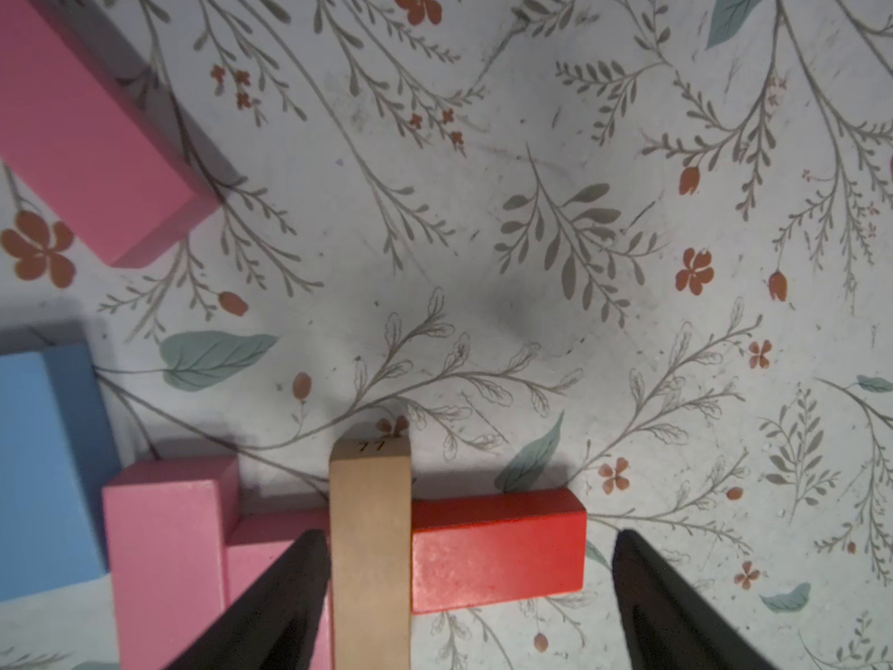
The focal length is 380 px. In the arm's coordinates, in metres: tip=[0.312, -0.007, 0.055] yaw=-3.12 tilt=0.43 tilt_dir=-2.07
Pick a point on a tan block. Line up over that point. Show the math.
Tan block: at (368, 466)
Spot straight below the gripper: (443, 472)
Gap right in the picture ≈ -0.025 m
Gap up in the picture ≈ 0.012 m
Picture right, in the arm's axes = (cos(yaw), sin(yaw)) = (cos(-3.12), sin(-3.12)) = (-1.000, -0.022)
Picture up, in the arm's axes = (-sin(yaw), cos(yaw)) = (0.022, -1.000)
Move = gap right · picture right + gap up · picture up = -0.025 · (-1.000, -0.022) + 0.012 · (0.022, -1.000) = (0.025, -0.011) m
Goal = tip + move = (0.312, -0.007) + (0.025, -0.011) = (0.337, -0.018) m
Length of the move = √(0.025² + (-0.011)²) = 0.027 m
Lined up to begin with (within 0.02 m)? 0.027 ≥ 0.02, so no
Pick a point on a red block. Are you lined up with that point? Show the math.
Red block: at (497, 549)
Spot straight below the gripper: (443, 472)
Gap right in the picture ≈ 0.015 m
Gap up in the picture ≈ -0.018 m
Picture right, in the arm's axes = (cos(yaw), sin(yaw)) = (cos(-3.12), sin(-3.12)) = (-1.000, -0.022)
Picture up, in the arm's axes = (-sin(yaw), cos(yaw)) = (0.022, -1.000)
Move = gap right · picture right + gap up · picture up = 0.015 · (-1.000, -0.022) + (-0.018) · (0.022, -1.000) = (-0.015, 0.018) m
Goal = tip + move = (0.312, -0.007) + (-0.015, 0.018) = (0.297, 0.011) m
Length of the move = √((-0.015)² + 0.018²) = 0.023 m
Lined up (within 0.02 m)? 0.023 ≥ 0.02, so no
